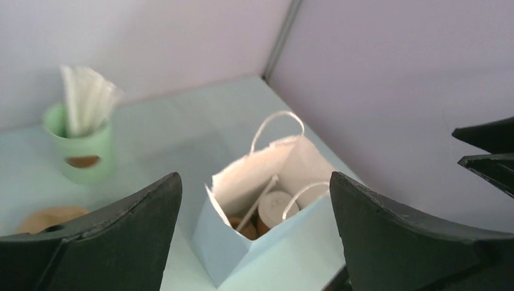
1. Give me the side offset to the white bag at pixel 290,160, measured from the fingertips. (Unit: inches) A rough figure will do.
right by 3 in
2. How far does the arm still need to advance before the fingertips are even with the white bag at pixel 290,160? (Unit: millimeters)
242 mm
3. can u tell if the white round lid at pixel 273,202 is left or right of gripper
right
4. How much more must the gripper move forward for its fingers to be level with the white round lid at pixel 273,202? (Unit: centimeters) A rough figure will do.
18 cm
